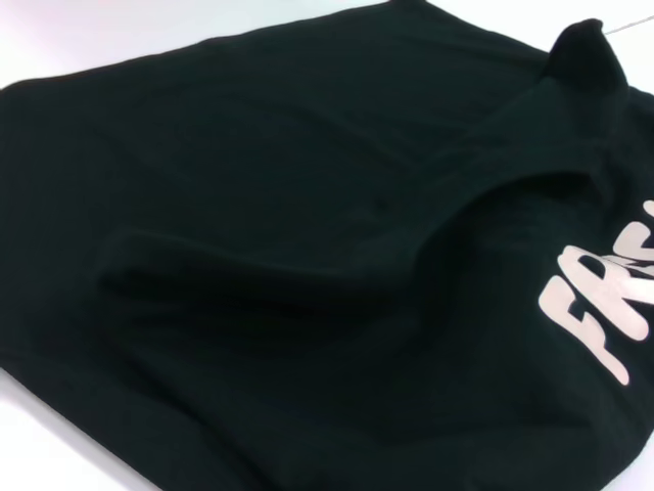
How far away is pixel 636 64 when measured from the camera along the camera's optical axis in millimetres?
563

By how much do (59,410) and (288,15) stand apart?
458mm

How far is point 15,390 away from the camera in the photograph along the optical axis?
24.0cm

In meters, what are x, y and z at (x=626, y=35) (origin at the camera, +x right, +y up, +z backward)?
(0.304, 0.212, -0.623)

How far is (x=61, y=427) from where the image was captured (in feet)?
0.755

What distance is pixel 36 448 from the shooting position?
0.731 feet

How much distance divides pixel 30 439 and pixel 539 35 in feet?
1.838

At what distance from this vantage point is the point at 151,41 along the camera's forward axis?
20.49 inches

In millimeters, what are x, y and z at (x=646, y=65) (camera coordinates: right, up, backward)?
(292, 164, -563)

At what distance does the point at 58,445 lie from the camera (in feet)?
0.737

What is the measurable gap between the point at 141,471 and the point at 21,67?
1.188ft

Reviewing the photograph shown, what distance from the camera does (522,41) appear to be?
1.920ft

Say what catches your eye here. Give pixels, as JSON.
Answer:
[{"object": "black shirt", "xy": [307, 256]}]

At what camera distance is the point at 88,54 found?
491 millimetres

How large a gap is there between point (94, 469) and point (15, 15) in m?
0.464
